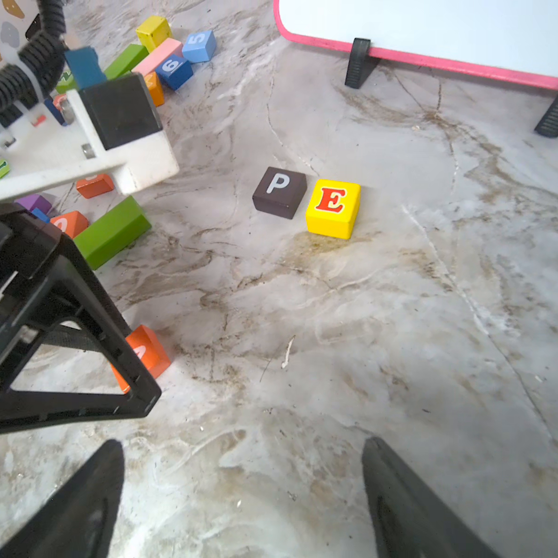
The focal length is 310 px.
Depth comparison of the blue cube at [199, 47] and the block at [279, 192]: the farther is the blue cube.
